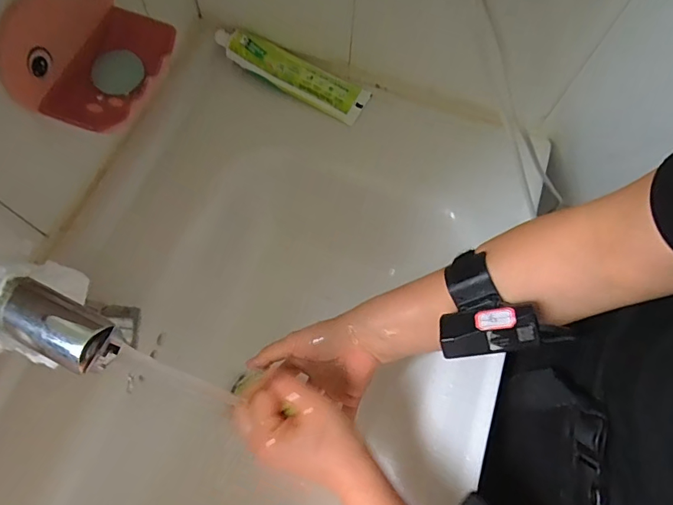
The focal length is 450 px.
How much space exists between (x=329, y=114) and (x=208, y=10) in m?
0.208

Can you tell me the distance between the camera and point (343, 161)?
571 mm

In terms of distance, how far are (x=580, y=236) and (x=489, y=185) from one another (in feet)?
0.766

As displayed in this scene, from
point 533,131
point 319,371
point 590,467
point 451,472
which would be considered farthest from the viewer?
point 533,131

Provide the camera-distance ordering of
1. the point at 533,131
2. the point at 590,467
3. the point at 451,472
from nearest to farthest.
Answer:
the point at 590,467, the point at 451,472, the point at 533,131

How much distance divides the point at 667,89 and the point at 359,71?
355 millimetres

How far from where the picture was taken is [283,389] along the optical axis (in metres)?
0.363

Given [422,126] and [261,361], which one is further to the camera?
[422,126]

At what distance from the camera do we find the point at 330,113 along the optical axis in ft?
1.832

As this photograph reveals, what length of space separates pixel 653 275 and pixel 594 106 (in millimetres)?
311

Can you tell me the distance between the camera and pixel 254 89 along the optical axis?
22.80 inches

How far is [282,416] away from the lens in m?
0.359

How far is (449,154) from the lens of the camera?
0.554 meters

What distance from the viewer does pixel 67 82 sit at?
1.279 ft

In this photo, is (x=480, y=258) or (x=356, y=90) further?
(x=356, y=90)

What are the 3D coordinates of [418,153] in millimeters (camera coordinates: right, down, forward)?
(103, -124, 560)

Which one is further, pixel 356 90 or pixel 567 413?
pixel 356 90

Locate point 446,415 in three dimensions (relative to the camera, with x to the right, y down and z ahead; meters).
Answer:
(0.108, 0.159, 0.437)

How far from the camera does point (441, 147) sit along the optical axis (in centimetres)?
55.7

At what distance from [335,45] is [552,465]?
56.2 cm

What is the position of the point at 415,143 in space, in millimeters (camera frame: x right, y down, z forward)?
(99, -137, 559)

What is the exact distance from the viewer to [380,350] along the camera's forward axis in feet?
1.324

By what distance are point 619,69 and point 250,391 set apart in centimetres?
50.8
